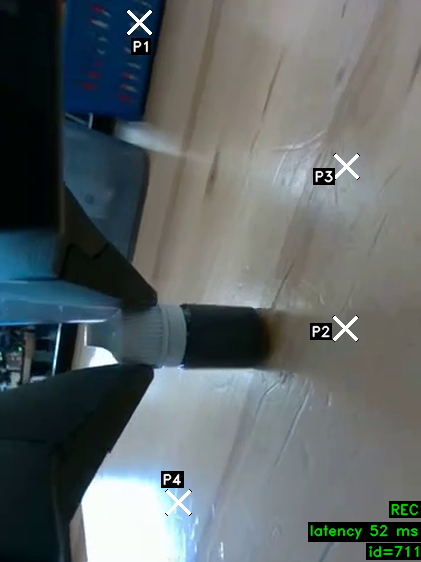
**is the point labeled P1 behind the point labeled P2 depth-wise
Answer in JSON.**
{"answer": true}

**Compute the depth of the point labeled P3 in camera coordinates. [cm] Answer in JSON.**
{"answer_cm": 8.8}

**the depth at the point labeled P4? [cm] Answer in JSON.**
{"answer_cm": 13.6}

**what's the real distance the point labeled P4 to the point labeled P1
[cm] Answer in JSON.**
{"answer_cm": 27.2}

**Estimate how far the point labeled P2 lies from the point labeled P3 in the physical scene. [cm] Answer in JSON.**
{"answer_cm": 3.7}

